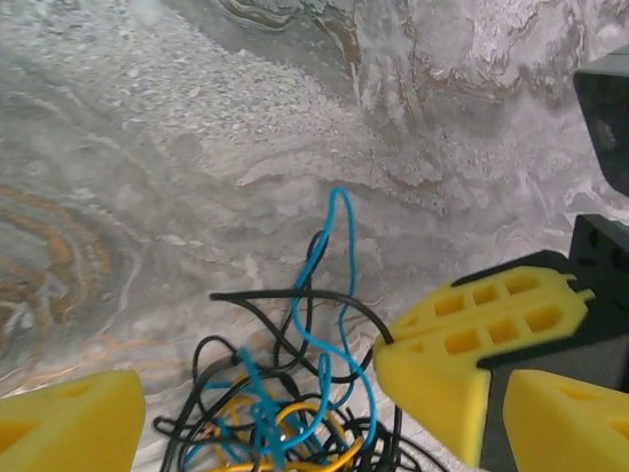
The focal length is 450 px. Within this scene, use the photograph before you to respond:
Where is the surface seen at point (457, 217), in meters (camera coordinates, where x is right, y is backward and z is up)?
(0.079, -0.248, 0.011)

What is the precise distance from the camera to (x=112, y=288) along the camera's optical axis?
15.1 cm

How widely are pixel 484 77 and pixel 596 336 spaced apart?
20.8cm

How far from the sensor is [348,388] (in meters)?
0.195

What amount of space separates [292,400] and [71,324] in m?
0.087

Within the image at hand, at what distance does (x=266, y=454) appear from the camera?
0.157 meters

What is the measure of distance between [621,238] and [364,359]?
0.358 feet

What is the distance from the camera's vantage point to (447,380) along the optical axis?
124 mm

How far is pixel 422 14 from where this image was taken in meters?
0.252

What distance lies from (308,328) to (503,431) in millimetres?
87

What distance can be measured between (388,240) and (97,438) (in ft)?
0.535

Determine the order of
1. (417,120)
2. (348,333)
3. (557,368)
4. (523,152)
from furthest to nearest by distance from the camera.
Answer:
(523,152) → (417,120) → (348,333) → (557,368)

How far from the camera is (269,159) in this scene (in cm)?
18.9

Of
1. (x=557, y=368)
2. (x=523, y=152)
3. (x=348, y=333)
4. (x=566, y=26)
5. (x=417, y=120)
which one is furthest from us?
(x=566, y=26)

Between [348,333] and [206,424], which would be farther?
[348,333]

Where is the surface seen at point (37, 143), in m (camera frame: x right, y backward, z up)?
(-0.090, -0.144, 0.030)

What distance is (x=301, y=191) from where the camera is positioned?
19.6cm

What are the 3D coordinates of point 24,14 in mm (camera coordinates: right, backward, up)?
(-95, -145, 73)

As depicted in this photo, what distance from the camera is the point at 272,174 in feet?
0.619

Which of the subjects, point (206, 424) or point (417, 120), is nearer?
point (206, 424)

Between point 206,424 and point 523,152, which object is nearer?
point 206,424

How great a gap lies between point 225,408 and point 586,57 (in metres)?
0.376

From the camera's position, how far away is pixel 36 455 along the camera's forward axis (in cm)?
6.2
